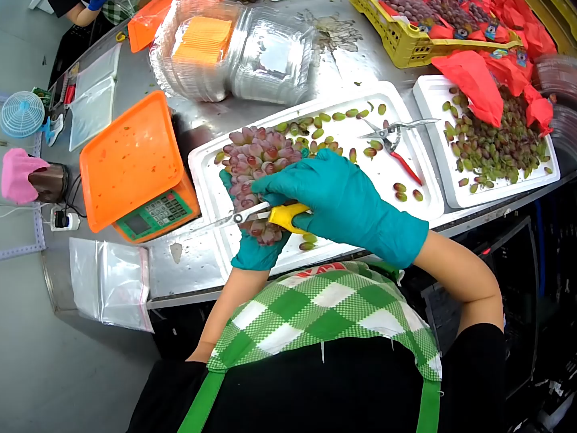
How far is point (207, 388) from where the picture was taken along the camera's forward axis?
0.15 m

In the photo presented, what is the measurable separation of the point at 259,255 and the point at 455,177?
1.413ft

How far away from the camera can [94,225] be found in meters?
0.45

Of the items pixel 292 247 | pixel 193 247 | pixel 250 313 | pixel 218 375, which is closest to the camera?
pixel 218 375

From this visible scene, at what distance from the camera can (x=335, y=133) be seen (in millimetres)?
481

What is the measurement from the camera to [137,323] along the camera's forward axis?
0.55 m

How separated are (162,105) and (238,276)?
38.1cm

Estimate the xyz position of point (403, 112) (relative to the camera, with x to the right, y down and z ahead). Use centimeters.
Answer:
(24.2, -21.7, 43.9)

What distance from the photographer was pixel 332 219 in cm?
20.6

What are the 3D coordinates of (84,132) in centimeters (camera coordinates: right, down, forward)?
(-71.3, -31.2, 61.2)

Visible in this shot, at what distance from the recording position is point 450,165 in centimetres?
42.8

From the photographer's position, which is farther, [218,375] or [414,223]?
[414,223]

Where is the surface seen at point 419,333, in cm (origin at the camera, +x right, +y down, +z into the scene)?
(11.6, 9.9, 17.5)

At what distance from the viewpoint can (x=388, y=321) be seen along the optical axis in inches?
6.20

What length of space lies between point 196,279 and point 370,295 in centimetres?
45.1

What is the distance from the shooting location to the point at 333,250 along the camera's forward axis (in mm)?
446

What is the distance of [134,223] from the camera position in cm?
49.3

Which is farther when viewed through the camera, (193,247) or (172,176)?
(193,247)

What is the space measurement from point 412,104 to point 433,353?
0.53m

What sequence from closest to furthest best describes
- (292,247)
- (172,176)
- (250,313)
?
1. (250,313)
2. (172,176)
3. (292,247)

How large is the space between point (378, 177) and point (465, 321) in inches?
12.83

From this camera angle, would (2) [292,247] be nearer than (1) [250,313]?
No

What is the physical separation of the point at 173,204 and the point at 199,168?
9.4 centimetres
